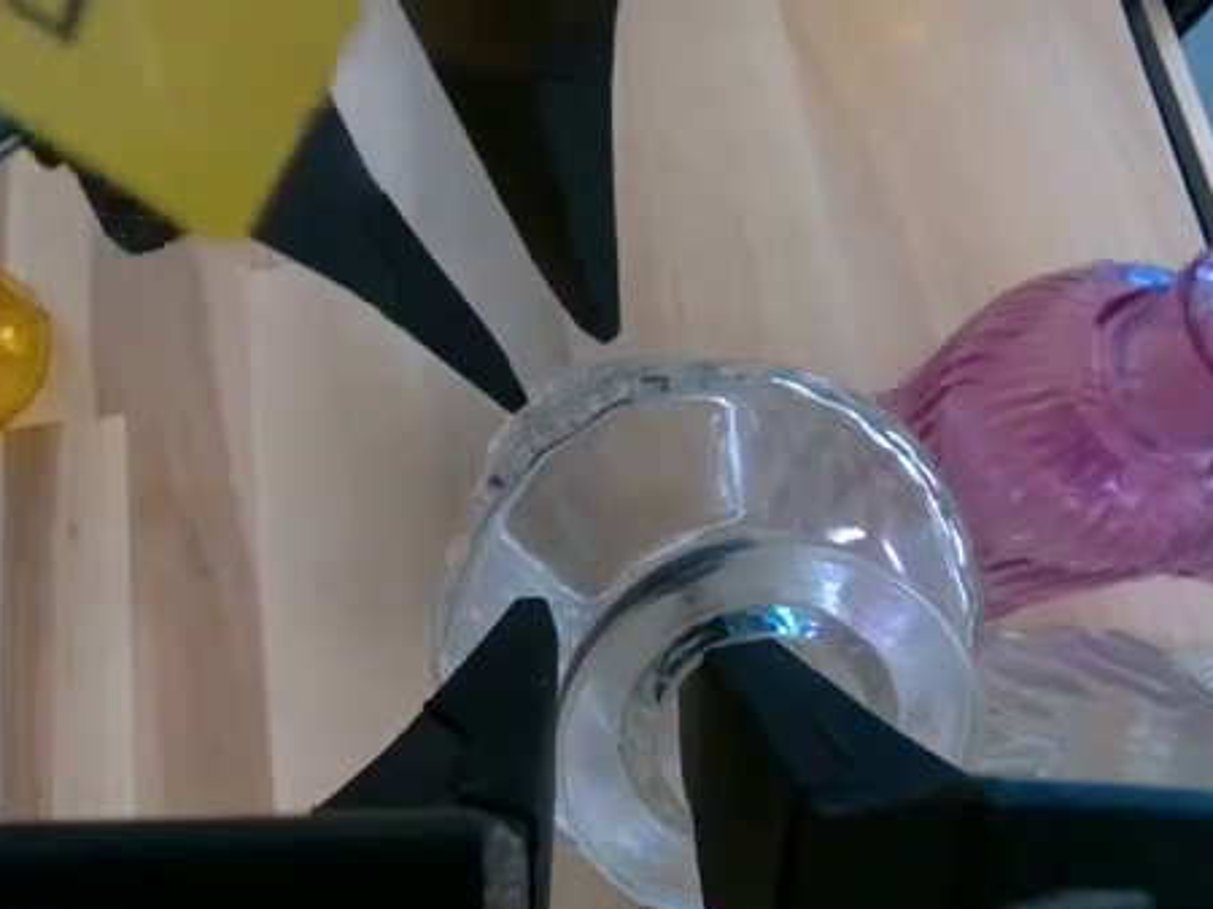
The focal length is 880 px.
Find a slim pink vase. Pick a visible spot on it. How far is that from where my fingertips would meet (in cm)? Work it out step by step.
Where the fingertips would meet: pixel (611, 633), depth ≈ 10.9 cm
Slim pink vase: pixel (1136, 408), depth ≈ 14.0 cm
Forward = object depth − fingertip depth = 14.0 − 10.9 = 3.1 cm
Right of the fingertips ≈ 8.8 cm
Down from the fingertips ≈ -3.1 cm
Straight-line distance = √(forward² + right² + down²) = √(3.1² + 8.8² + (-3.1)²) = 9.8 cm
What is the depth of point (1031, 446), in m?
0.156
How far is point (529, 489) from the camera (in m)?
0.128
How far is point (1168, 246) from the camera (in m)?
0.261
